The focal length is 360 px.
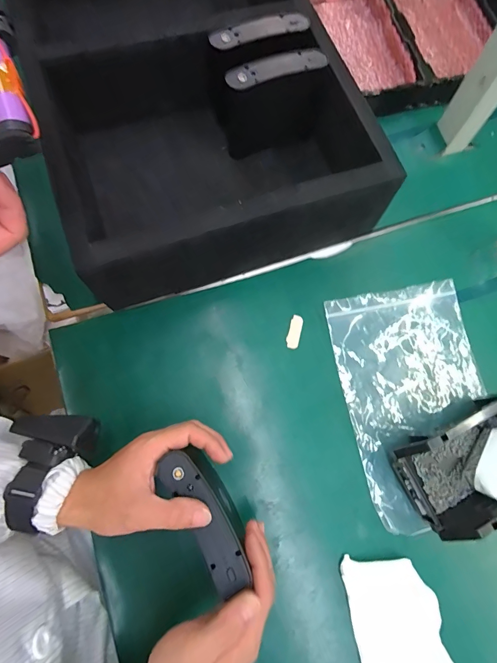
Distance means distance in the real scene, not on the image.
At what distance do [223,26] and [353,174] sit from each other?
0.250 meters

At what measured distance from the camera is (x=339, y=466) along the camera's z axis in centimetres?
40.6

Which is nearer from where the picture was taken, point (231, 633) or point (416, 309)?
point (231, 633)

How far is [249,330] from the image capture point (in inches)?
17.92

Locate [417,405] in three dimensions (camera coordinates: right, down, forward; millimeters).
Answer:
(210, 92, 431)

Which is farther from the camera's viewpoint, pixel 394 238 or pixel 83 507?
pixel 394 238

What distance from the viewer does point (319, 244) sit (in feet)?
1.542

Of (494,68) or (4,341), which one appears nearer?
(494,68)

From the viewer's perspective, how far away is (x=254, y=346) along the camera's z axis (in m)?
0.452

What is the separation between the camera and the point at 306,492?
0.402m

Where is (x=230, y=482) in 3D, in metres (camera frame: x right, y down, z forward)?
(-0.019, 0.171, 0.402)

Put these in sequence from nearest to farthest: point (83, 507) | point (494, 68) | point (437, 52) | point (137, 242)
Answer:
point (83, 507) < point (137, 242) < point (494, 68) < point (437, 52)

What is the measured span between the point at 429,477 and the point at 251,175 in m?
0.437

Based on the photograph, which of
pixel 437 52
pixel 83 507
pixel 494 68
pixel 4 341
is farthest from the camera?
pixel 4 341

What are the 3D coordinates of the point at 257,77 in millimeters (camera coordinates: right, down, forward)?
(12, -291, 417)

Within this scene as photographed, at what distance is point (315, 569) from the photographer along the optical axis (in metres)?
0.382

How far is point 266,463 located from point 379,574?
0.535ft

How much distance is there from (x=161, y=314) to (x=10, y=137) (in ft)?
0.788

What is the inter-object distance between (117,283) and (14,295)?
59.7 centimetres

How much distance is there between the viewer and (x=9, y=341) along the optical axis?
2.915 ft

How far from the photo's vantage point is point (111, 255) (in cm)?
34.7

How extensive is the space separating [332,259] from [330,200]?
0.109 meters

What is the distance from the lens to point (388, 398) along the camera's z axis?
1.419 feet
